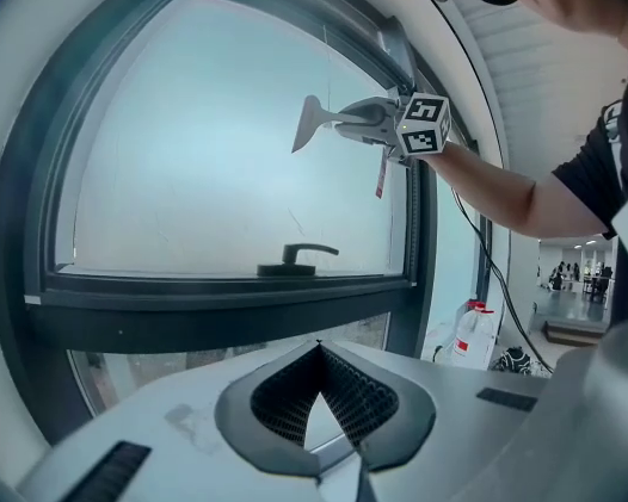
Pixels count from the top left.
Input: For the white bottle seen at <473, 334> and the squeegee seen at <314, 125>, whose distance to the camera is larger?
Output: white bottle
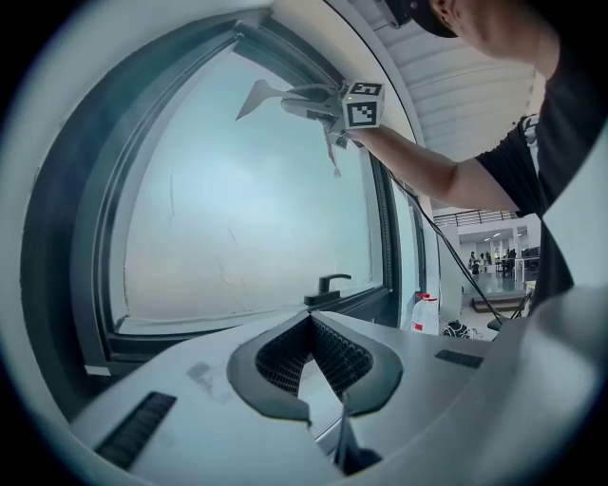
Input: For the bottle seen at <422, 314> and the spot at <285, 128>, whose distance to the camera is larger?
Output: bottle seen at <422, 314>
